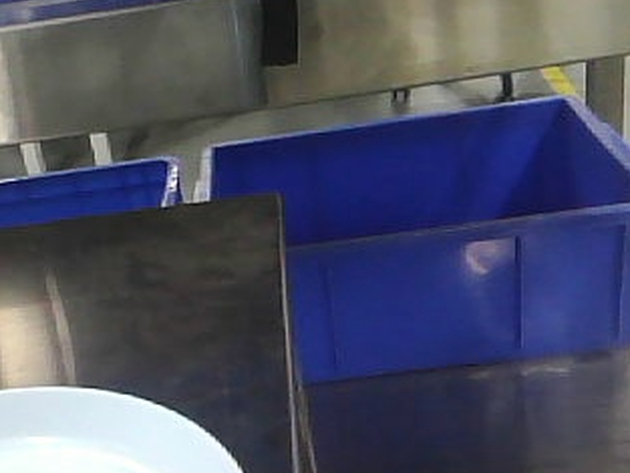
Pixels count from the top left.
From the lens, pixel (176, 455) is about 31.1 cm away.
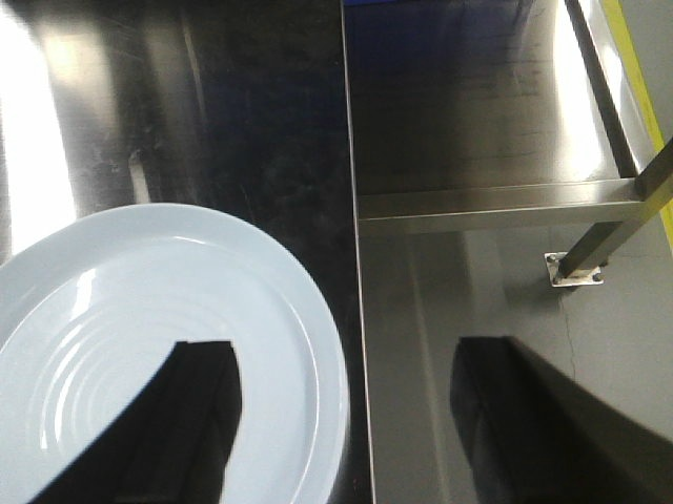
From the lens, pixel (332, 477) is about 21.1 cm away.
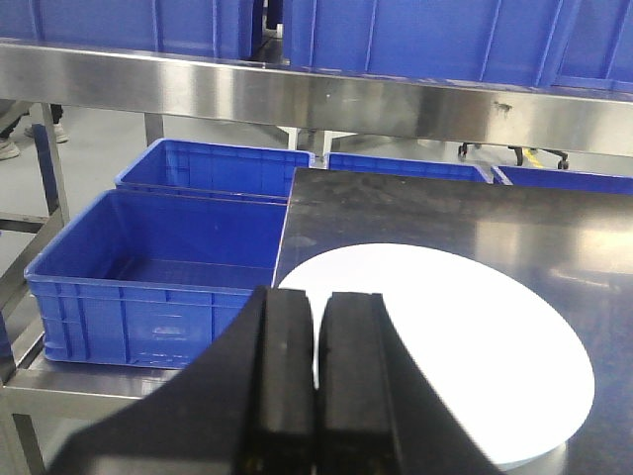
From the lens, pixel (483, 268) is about 34.8 cm away.
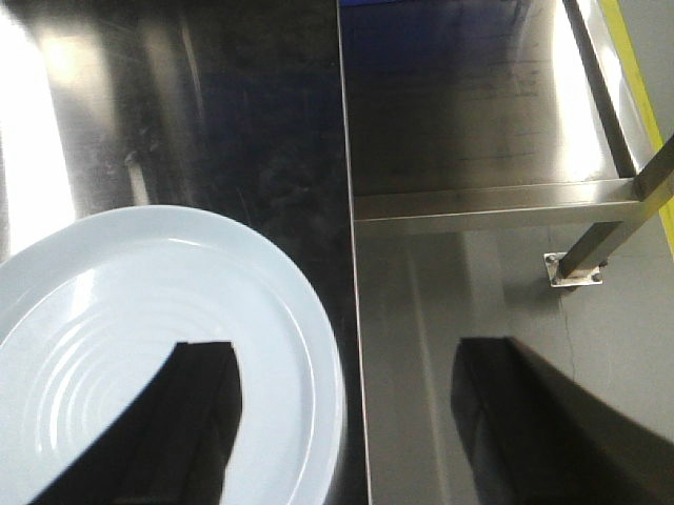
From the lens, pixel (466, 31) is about 90.9 cm away.
